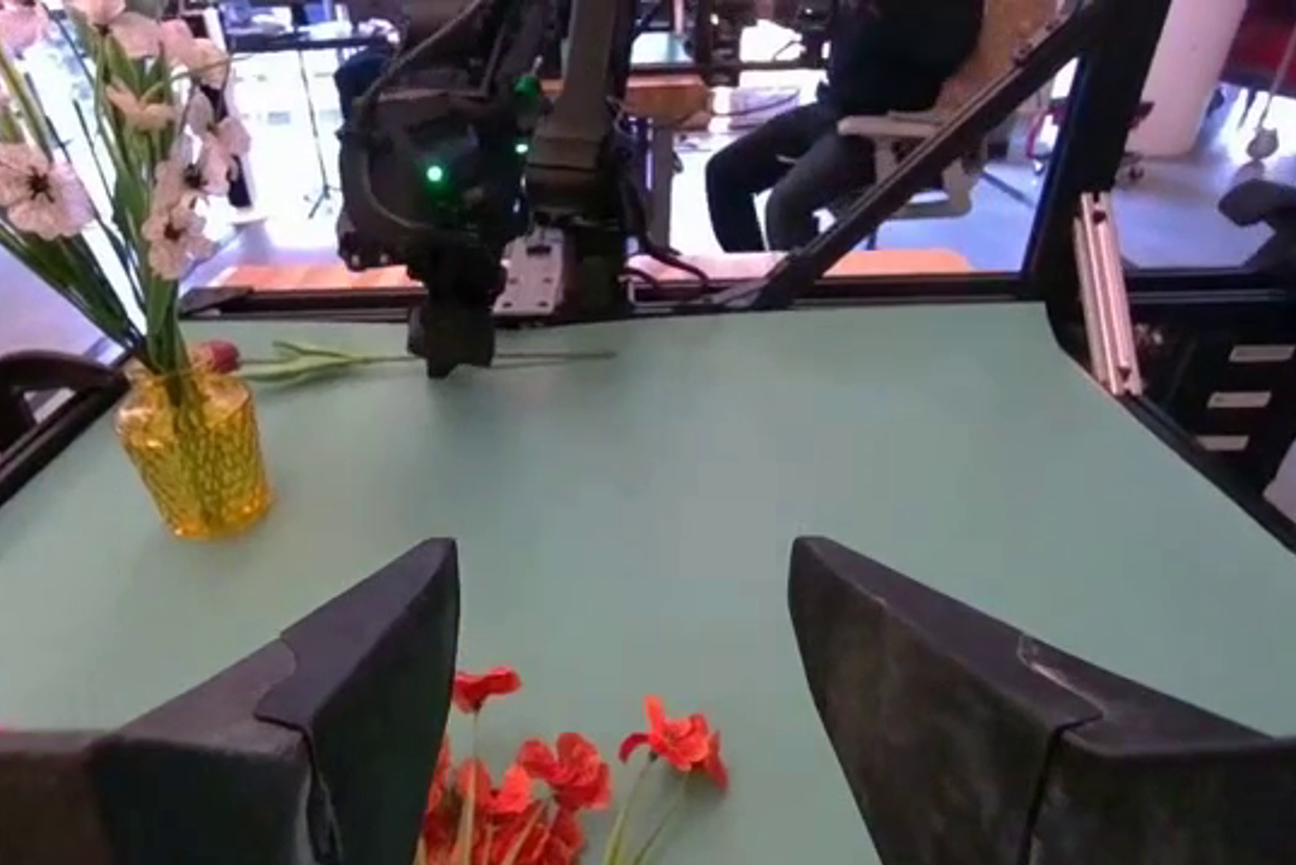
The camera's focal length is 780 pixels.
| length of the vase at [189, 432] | 96 millimeters |
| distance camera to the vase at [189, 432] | 419 millimeters |
